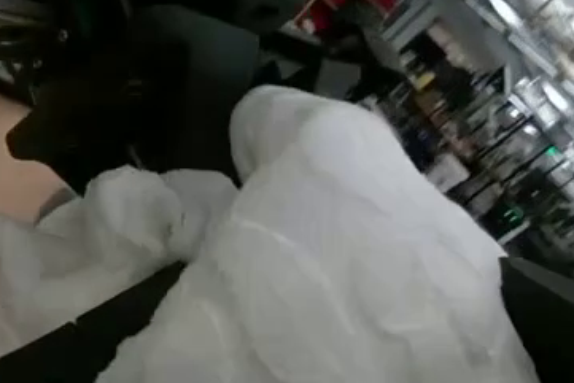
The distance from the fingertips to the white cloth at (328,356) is 4.0 centimetres.
